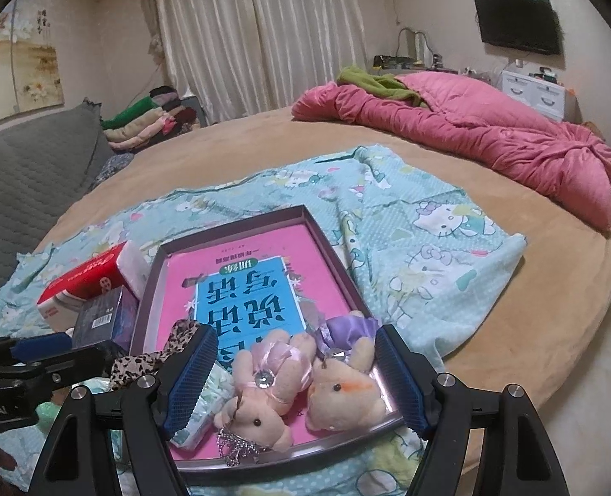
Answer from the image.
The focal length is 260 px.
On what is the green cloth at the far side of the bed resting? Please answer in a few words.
On the pink quilt.
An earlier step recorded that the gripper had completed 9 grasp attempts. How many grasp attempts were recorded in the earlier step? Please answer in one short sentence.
The earlier step recorded 9 grasp attempts.
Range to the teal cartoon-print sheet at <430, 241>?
The teal cartoon-print sheet at <430, 241> sits about 31.4 cm away.
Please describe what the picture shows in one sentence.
A gripper is positioned over a bed in a bedroom, facing a tray that holds plush toys and a book with a pink cover, with boxes beside it and bedding and folded clothes in the background.
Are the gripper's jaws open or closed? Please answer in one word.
Open
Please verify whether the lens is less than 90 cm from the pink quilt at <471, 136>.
yes
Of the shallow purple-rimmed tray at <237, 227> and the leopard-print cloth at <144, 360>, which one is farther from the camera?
The shallow purple-rimmed tray, by depth.
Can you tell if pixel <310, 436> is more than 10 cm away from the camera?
yes
